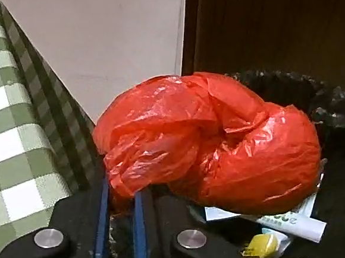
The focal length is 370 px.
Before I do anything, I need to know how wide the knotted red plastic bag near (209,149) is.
Just about 4.5 cm.
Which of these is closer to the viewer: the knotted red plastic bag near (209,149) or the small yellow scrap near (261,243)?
The closer one is the knotted red plastic bag.
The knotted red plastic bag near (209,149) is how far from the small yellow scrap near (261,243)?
About 16.6 cm apart.
